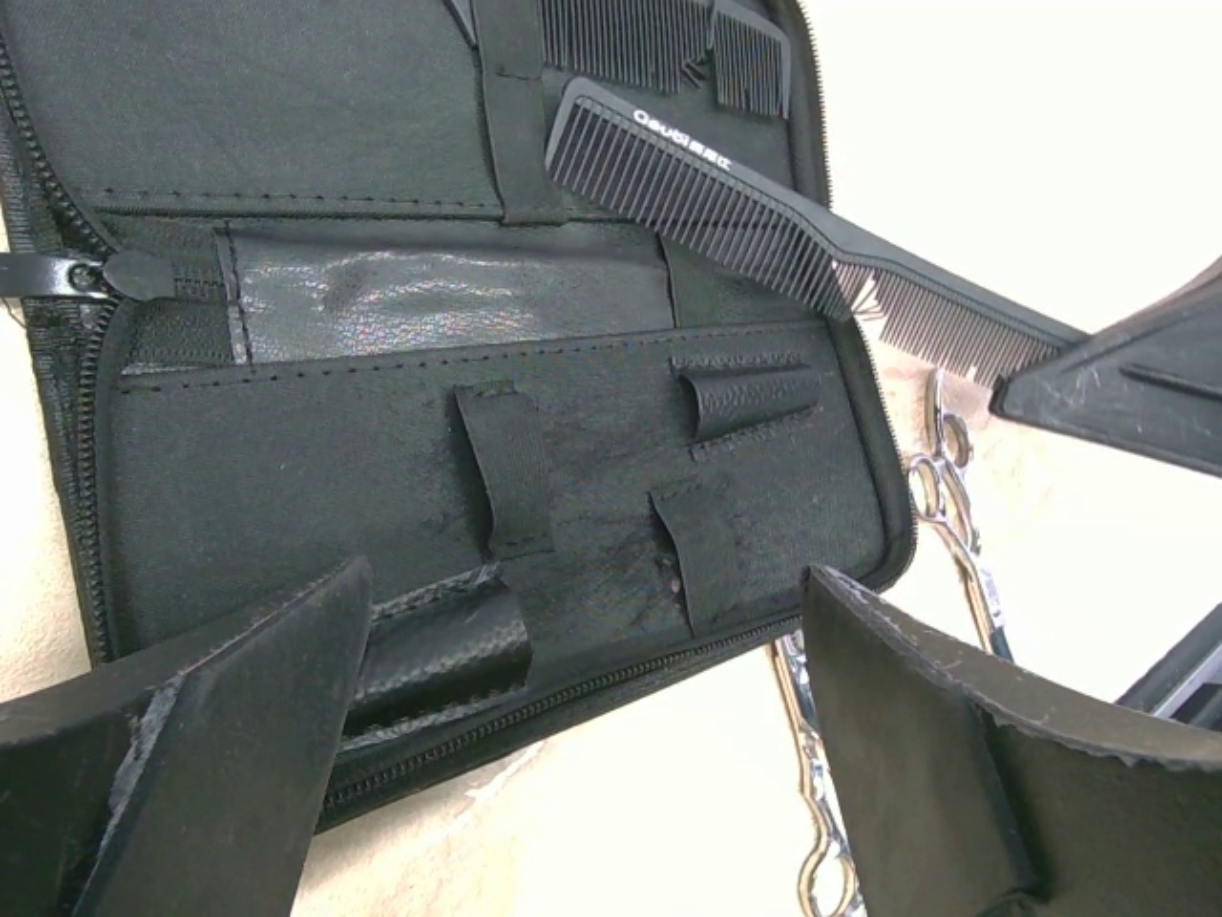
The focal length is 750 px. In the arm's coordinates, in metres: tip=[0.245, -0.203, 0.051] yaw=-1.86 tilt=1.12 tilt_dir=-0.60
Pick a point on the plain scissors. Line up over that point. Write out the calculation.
Plain scissors: pixel (936, 472)
Going straight down, the gripper lands at: (525, 589)
Gap right in the picture ≈ 0.184 m
Gap up in the picture ≈ 0.047 m
Picture right, in the arm's axes = (cos(yaw), sin(yaw)) = (cos(-1.86), sin(-1.86)) = (-0.285, -0.958)
Picture up, in the arm's axes = (-sin(yaw), cos(yaw)) = (0.958, -0.285)
Move = gap right · picture right + gap up · picture up = 0.184 · (-0.285, -0.958) + 0.047 · (0.958, -0.285) = (-0.007, -0.190) m
New position = tip + move = (0.245, -0.203) + (-0.007, -0.190) = (0.238, -0.393) m
Length of the move = √((-0.007)² + (-0.190)²) = 0.190 m
Lined up before moving (within 0.02 m)? 0.190 ≥ 0.02, so no
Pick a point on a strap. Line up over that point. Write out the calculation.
Strap: pixel (499, 415)
Going straight down, the gripper lands at: (525, 589)
Gap right in the picture ≈ -0.008 m
Gap up in the picture ≈ 0.039 m
Picture right, in the arm's axes = (cos(yaw), sin(yaw)) = (cos(-1.86), sin(-1.86)) = (-0.285, -0.958)
Picture up, in the arm's axes = (-sin(yaw), cos(yaw)) = (0.958, -0.285)
Move = gap right · picture right + gap up · picture up = -0.008 · (-0.285, -0.958) + 0.039 · (0.958, -0.285) = (0.040, -0.003) m
New position = tip + move = (0.245, -0.203) + (0.040, -0.003) = (0.285, -0.206) m
Length of the move = √(0.040² + (-0.003)²) = 0.040 m
Lined up before moving (within 0.02 m)? 0.040 ≥ 0.02, so no
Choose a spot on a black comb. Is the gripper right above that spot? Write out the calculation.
Black comb: pixel (613, 153)
Going straight down, the gripper lands at: (525, 589)
Gap right in the picture ≈ 0.023 m
Gap up in the picture ≈ 0.116 m
Picture right, in the arm's axes = (cos(yaw), sin(yaw)) = (cos(-1.86), sin(-1.86)) = (-0.285, -0.958)
Picture up, in the arm's axes = (-sin(yaw), cos(yaw)) = (0.958, -0.285)
Move = gap right · picture right + gap up · picture up = 0.023 · (-0.285, -0.958) + 0.116 · (0.958, -0.285) = (0.105, -0.055) m
New position = tip + move = (0.245, -0.203) + (0.105, -0.055) = (0.350, -0.258) m
Length of the move = √(0.105² + (-0.055)²) = 0.119 m
Lined up (within 0.02 m)? 0.119 ≥ 0.02, so no
